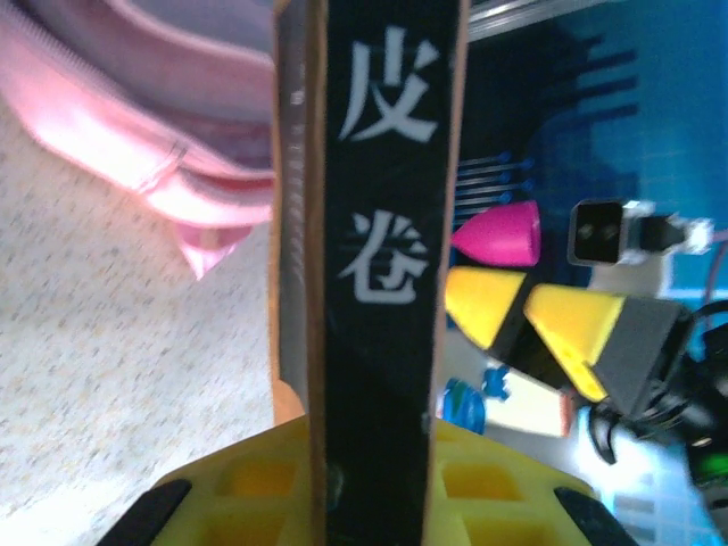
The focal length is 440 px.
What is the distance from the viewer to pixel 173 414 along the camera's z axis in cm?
30.2

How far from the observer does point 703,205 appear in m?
0.645

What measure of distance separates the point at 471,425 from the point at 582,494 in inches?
19.16

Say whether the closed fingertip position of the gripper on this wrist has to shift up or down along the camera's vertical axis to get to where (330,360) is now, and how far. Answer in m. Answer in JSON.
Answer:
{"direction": "up", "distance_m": 0.025}

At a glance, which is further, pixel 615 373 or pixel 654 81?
pixel 654 81

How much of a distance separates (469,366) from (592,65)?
1.771 ft

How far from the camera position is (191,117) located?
262mm

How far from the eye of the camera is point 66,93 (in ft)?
0.678

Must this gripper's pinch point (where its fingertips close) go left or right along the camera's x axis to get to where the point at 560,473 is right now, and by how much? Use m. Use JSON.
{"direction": "right", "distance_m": 0.028}

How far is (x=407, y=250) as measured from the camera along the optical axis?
0.151 ft

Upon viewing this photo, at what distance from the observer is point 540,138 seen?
2.512ft

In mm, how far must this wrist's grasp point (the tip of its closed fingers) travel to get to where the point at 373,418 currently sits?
47

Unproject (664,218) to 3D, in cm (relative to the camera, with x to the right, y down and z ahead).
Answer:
(18.1, -3.2, 26.4)

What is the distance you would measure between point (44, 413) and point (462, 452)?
253mm

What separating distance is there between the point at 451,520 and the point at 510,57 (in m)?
0.884

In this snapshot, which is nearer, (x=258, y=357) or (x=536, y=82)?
(x=258, y=357)

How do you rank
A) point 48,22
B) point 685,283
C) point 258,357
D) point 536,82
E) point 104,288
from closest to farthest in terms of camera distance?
point 48,22 → point 104,288 → point 258,357 → point 685,283 → point 536,82

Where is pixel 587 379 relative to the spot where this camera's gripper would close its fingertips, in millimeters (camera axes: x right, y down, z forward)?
(105, 17, 116)

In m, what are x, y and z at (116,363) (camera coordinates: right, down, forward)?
(-0.152, 0.056, 0.270)

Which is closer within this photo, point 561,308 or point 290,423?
point 290,423

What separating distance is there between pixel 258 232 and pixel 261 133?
9.8 cm

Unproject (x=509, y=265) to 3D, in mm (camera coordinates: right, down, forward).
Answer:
(200, -9, 611)

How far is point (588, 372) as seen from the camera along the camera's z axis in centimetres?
20.2

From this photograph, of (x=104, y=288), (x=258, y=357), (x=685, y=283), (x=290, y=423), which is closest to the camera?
(x=290, y=423)

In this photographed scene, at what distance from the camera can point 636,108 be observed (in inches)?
27.27

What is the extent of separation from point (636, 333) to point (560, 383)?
8.0 cm

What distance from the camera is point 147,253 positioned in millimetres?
290
